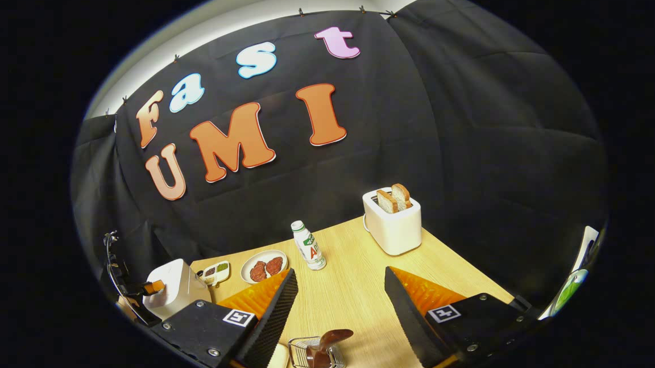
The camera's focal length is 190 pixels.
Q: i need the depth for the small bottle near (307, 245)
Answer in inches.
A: 18.0 inches
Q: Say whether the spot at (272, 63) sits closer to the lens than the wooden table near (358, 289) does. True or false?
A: false
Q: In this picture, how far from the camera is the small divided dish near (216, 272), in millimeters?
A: 570 millimeters
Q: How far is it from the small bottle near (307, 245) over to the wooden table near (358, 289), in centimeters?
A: 18.9 centimeters
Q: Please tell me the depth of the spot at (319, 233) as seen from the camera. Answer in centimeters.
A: 70.2 centimeters
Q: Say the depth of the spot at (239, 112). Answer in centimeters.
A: 61.6 centimeters
